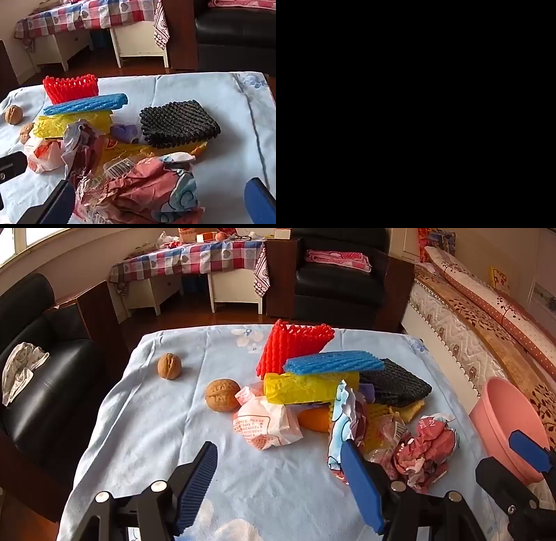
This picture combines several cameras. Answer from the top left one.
[INFO] line length the crumpled red wrapper at pixel 148,199 to the black armchair at pixel 244,23: 1.227 m
[INFO] line length pixel 148,146 to pixel 267,173: 0.127 m
[INFO] camera range to pixel 179,34: 1.297 m
[INFO] the black armchair at pixel 244,23 distance to camera: 1.115 m
[INFO] depth difference (pixel 148,146 farther than pixel 267,173): 0.050 m
